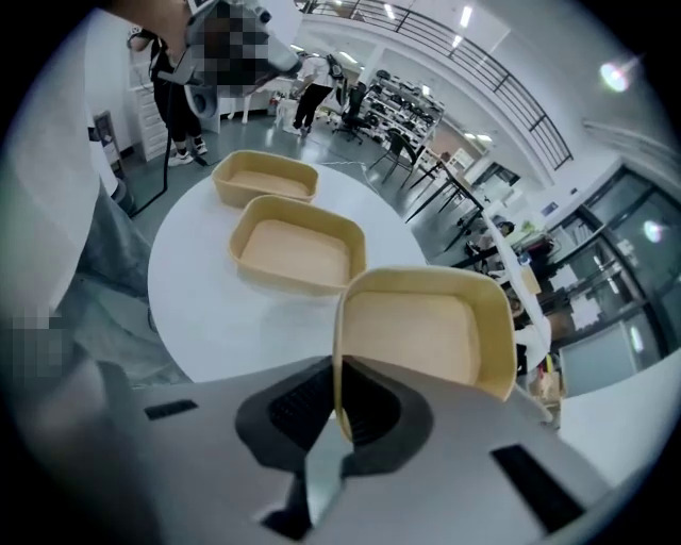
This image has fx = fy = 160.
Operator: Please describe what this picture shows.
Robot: A gripper holds the edge of a tan container above a round white table bearing two similar containers, in a large indoor workspace with people, desks and shelves in the background.
Operator: Say the depth of the table at (213, 309).
Robot: 15.9 centimeters
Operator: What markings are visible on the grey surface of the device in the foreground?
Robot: There are dark, rectangular markings on the grey surface.
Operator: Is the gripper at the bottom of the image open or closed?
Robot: Closed, or nearly so
